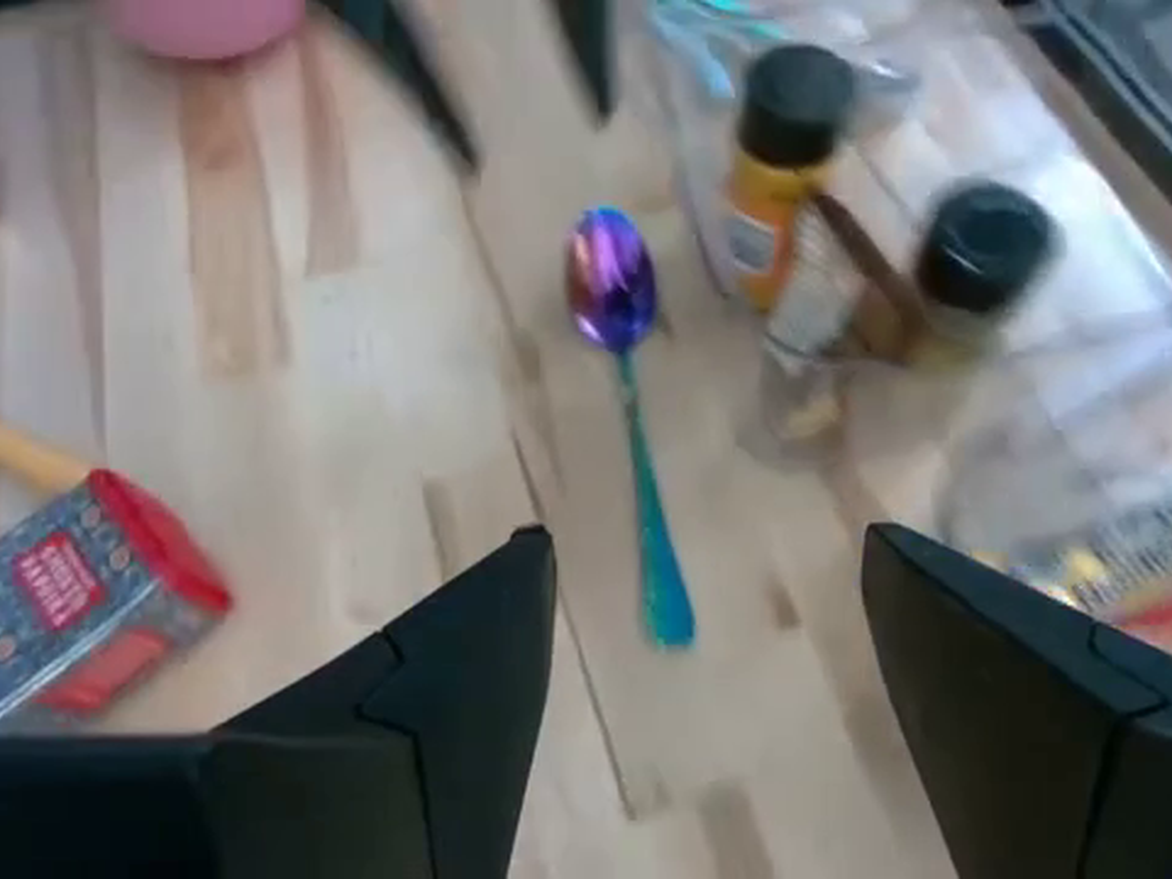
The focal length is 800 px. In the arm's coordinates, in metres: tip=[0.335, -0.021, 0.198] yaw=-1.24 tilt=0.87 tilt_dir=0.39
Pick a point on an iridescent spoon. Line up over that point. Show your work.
Iridescent spoon: pixel (611, 277)
Spot straight below the gripper: (718, 758)
Gap right in the picture ~ -0.041 m
Gap up in the picture ~ 0.197 m
Picture right, in the arm's axes = (cos(yaw), sin(yaw)) = (cos(-1.24), sin(-1.24)) = (0.325, -0.946)
Picture up, in the arm's axes = (-sin(yaw), cos(yaw)) = (0.946, 0.325)
Move = gap right * picture right + gap up * picture up = -0.041 * (0.325, -0.946) + 0.197 * (0.946, 0.325) = (0.173, 0.103) m
Target = tip + move = (0.335, -0.021) + (0.173, 0.103) = (0.508, 0.082) m
Distance to move = sqrt(0.173**2 + 0.103**2) = 0.201 m
Lined up before the move (within 0.02 m)? 0.201 >= 0.02, so no
